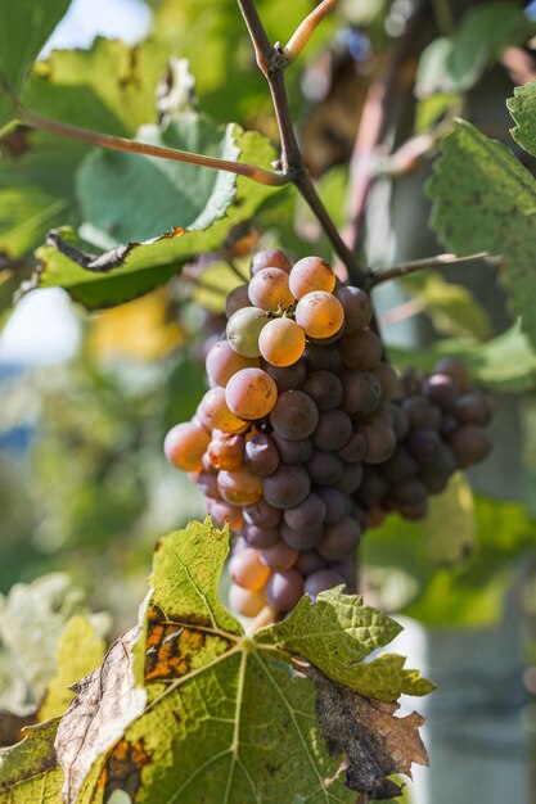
[request] What's the spatial distance between the ripening grape at (226, 362) and the grape cluster at (314, 432)?
[reply] 0.033 metres
[request] What's the spatial distance between the purple grape at (294, 415) and the large grape leaf at (230, 700)?
[reply] 0.085 metres
[request] What's the spatial distance between the brown stem at (147, 148) and the spot at (336, 529)?
[reply] 0.127 metres
[request] What's the spatial distance between the spot at (102, 239) and the yellow grape at (251, 393)?
[reply] 0.114 metres
[request] What's the spatial distance between the spot at (148, 186) and the spot at (336, 398)?
[reply] 0.121 metres
[request] depth of the purple grape at (294, 415)
[reply] 0.363 metres
[request] Tell me how far into the scene the yellow grape at (251, 393) sits, measured from the camera.
[reply] 0.357 metres
